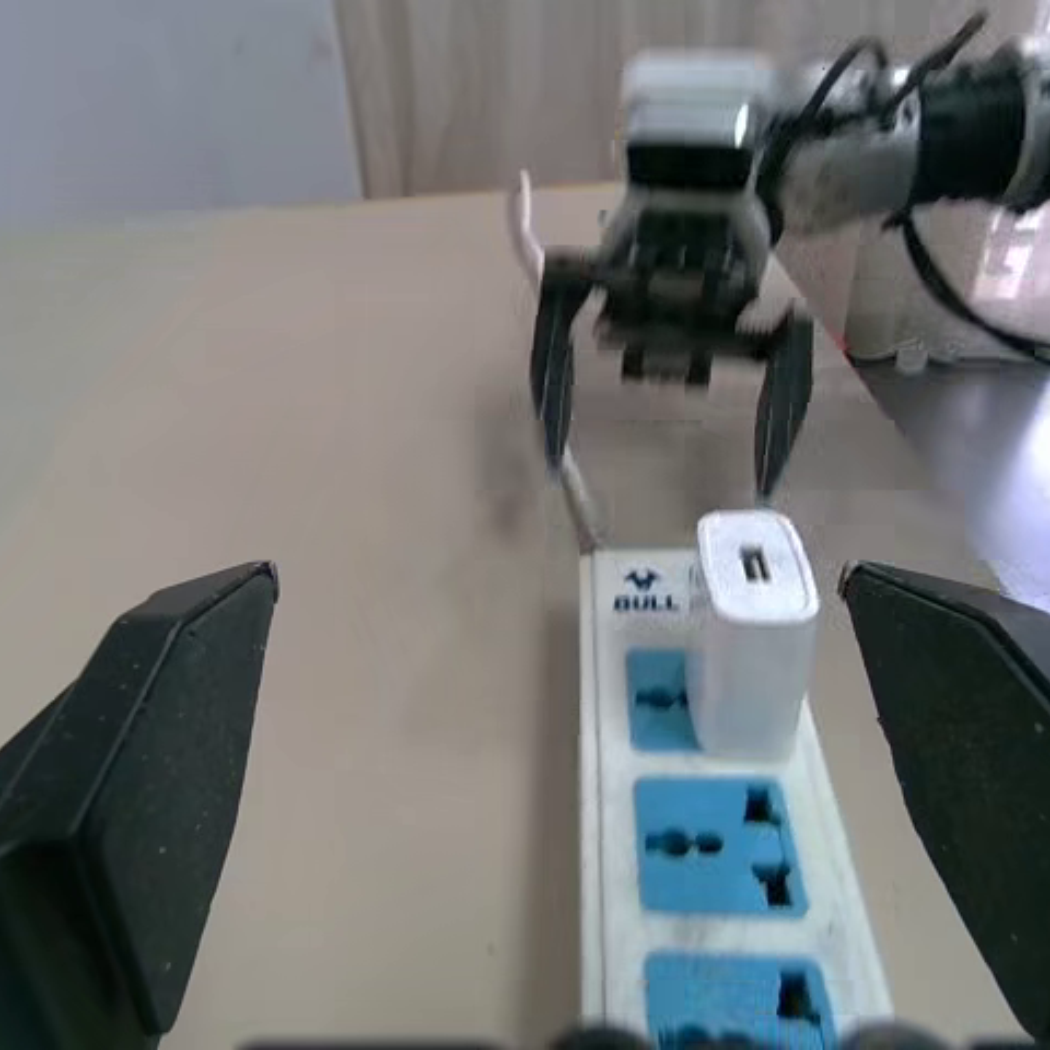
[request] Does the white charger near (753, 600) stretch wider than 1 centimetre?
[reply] Yes.
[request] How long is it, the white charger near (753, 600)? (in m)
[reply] About 0.061 metres.
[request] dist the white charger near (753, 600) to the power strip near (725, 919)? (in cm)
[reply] About 6.9 centimetres.
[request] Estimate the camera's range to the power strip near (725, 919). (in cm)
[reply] About 18.3 centimetres.
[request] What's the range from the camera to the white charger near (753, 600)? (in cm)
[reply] About 19.4 centimetres.
